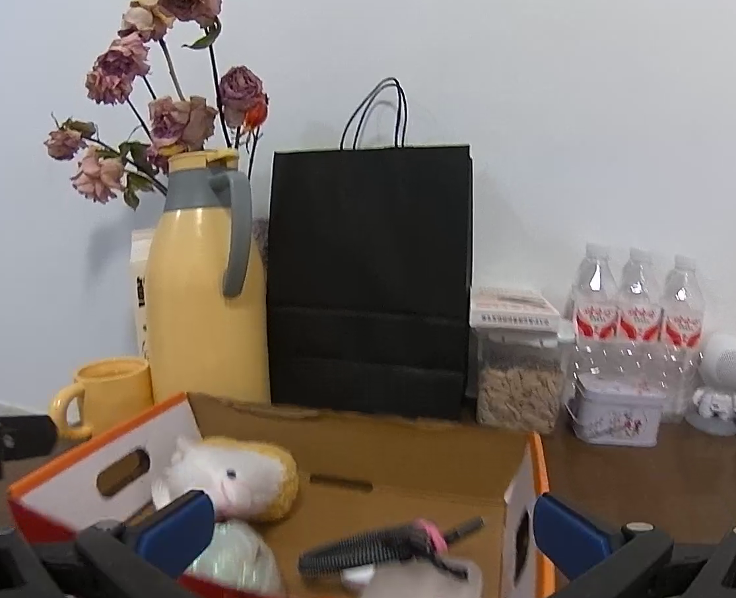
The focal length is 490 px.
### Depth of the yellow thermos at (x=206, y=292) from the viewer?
480 mm.

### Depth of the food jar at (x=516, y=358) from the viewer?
528 mm.

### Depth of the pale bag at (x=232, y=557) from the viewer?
227 mm.

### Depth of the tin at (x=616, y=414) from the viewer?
494 mm.

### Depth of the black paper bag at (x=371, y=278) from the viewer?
582 mm.

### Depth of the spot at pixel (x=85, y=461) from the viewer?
309 mm.

